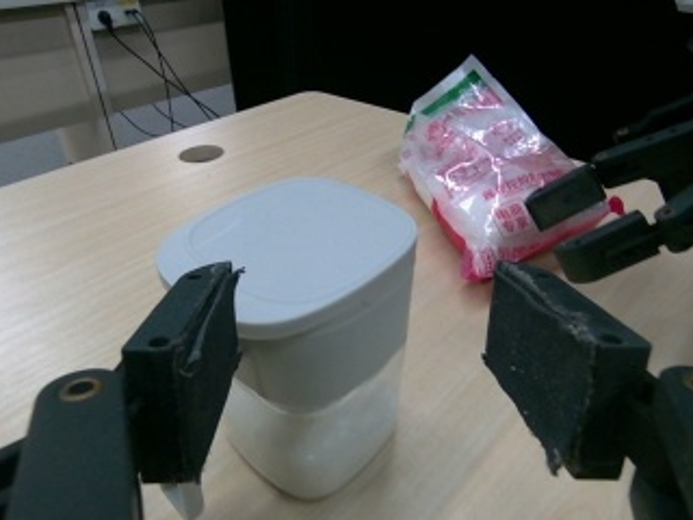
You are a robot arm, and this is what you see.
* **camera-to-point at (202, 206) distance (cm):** 41.6
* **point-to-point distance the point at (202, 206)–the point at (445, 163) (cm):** 21.2
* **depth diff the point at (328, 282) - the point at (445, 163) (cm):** -22.6
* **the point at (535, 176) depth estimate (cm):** 33.5
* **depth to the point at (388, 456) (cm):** 22.2
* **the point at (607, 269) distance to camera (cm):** 21.6
